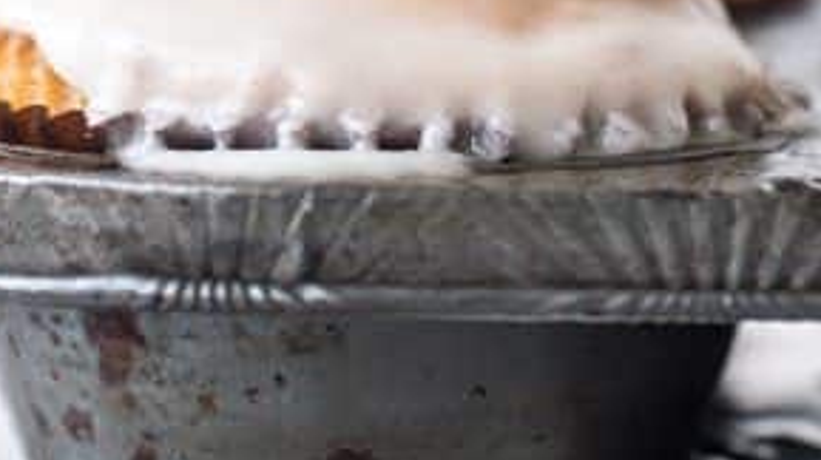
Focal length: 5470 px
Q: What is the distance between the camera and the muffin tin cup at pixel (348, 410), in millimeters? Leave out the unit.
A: 528
